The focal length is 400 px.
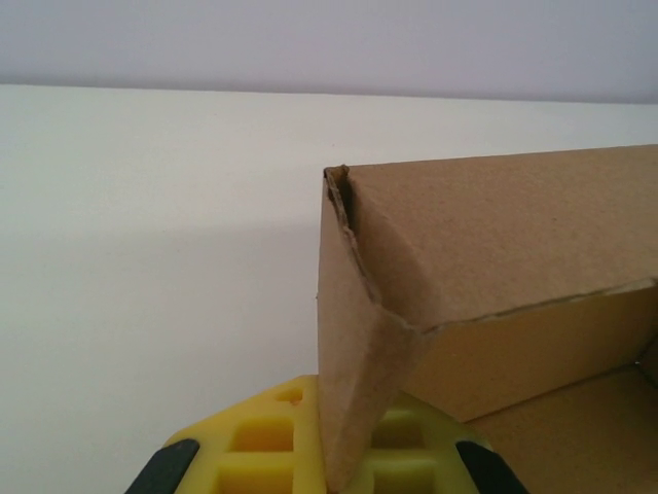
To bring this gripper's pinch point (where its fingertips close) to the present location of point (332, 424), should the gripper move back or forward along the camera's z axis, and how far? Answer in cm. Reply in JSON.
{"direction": "back", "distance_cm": 2.5}

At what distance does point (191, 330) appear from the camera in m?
0.259

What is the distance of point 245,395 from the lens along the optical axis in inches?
9.27

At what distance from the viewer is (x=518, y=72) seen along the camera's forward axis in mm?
502

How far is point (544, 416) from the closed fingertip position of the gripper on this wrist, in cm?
13.0

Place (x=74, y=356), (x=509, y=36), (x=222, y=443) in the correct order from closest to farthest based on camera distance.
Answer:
(x=222, y=443), (x=74, y=356), (x=509, y=36)

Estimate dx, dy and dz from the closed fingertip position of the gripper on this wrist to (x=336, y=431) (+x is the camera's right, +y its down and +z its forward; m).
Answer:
(0.000, -0.004, -0.027)

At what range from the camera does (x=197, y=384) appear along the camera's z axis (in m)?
0.237

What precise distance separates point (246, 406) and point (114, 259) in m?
0.252

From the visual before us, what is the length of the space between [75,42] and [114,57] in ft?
0.119

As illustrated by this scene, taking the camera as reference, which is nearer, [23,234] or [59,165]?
[23,234]

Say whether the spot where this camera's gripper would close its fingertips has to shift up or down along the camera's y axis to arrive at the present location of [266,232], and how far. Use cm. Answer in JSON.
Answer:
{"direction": "up", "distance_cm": 4.6}

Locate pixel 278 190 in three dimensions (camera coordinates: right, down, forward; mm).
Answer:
(-42, -49, 357)

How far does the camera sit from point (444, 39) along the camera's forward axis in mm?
455

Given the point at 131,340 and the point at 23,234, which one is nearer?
the point at 131,340

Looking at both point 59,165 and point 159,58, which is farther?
point 159,58

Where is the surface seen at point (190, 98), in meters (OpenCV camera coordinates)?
(-0.148, -0.163, 0.439)

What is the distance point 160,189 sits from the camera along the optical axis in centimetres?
33.9

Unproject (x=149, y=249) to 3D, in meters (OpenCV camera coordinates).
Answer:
(-0.130, 0.002, 0.297)

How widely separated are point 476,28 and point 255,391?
448 millimetres

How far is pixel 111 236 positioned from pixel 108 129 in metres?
0.143

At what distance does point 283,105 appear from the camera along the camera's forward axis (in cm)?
45.3

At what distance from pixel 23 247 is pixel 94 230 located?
4.6 cm

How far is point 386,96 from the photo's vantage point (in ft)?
1.625

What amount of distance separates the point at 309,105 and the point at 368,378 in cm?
44.6

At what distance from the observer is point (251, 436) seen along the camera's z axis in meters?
0.073

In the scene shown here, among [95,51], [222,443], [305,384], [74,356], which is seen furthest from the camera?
[95,51]
